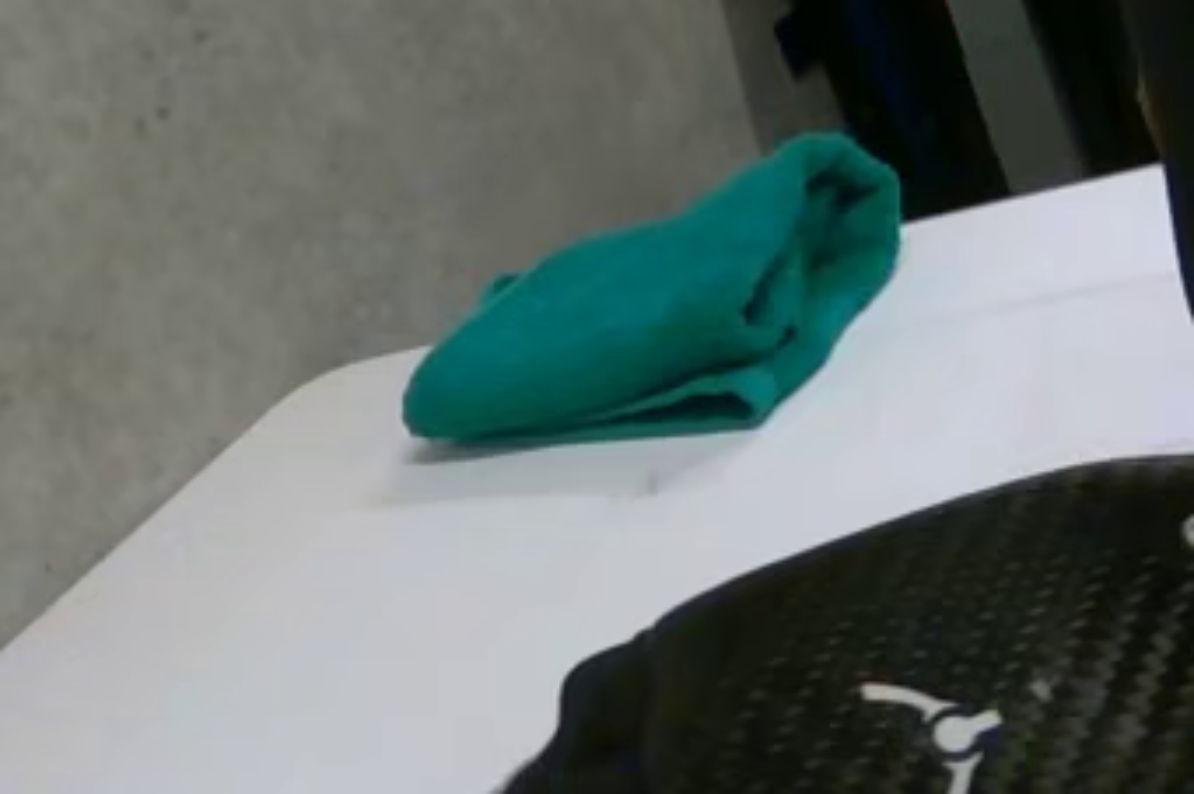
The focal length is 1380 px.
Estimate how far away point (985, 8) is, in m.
1.640
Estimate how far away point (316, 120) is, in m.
1.045
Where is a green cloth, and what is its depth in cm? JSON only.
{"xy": [656, 320], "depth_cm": 60.9}
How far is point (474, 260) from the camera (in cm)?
117.8
